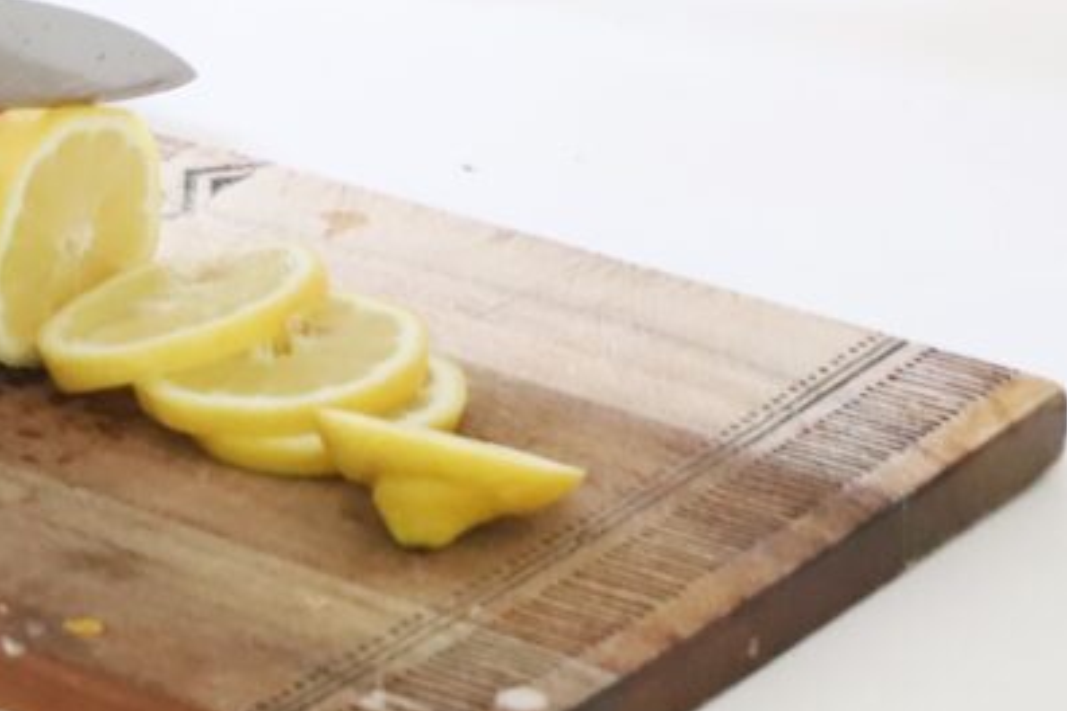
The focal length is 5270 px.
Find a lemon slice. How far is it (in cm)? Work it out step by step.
Pixel: (297, 373)
Endpoints: (144, 410), (424, 340)
Span in pixels = √((424 - 144)² + (410 - 340)²) = 289 px
True span ≈ 6.4 cm
Distance = focal length × true span / span in pixels = 5270 × 6.4 / 289 = 116.7 cm
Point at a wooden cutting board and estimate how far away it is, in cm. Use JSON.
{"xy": [270, 569], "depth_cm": 110.7}
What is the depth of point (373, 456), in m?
1.114
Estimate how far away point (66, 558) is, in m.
1.114
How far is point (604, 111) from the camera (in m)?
1.356
